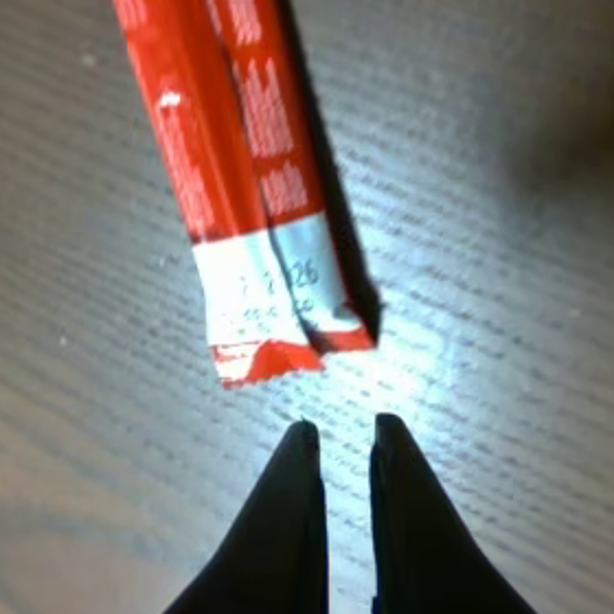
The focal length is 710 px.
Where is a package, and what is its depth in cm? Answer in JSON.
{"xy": [218, 82], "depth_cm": 12.4}
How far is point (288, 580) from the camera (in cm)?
6.2
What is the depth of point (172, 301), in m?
0.157
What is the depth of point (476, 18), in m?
0.118
